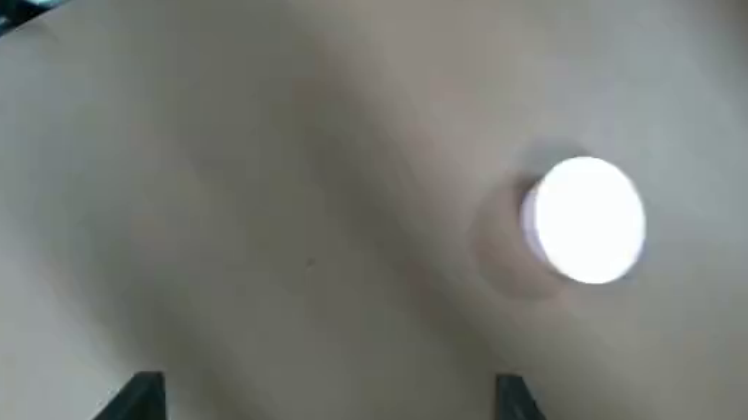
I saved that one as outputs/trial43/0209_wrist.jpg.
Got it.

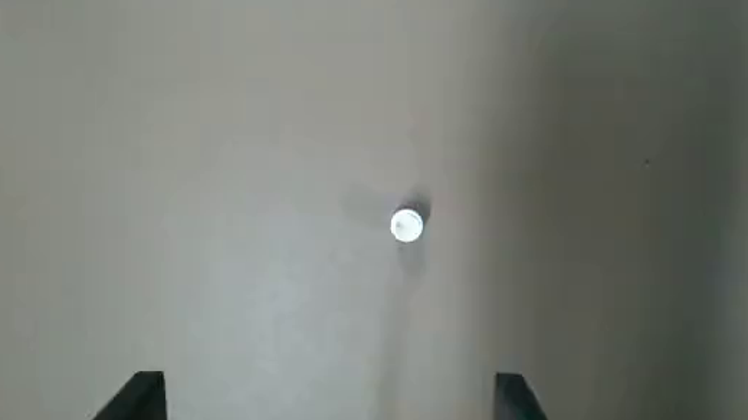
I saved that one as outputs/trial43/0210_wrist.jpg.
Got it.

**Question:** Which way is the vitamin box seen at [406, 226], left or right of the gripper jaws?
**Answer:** right

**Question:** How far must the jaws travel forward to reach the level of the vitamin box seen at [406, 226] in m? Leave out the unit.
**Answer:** 0.417

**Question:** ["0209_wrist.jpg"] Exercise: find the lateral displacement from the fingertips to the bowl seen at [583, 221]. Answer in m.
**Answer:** 0.209 right

